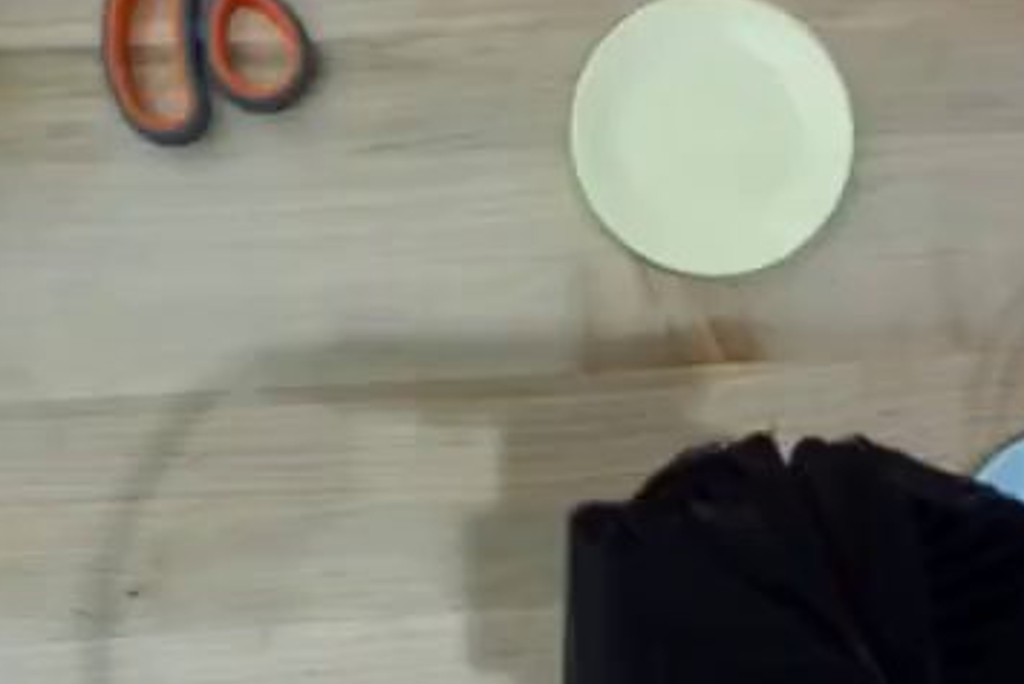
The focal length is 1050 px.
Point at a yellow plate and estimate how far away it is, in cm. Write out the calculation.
Pixel: (711, 102)
Endpoints: (572, 134), (852, 134)
Size in the image = 852 - 572 = 280 px
Real size ≈ 11.5 cm
Depth = focal length · real size / size in the image = 1050 · 11.5 / 280 = 43.1 cm
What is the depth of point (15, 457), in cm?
40.1
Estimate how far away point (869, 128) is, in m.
0.437
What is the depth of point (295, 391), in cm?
41.1
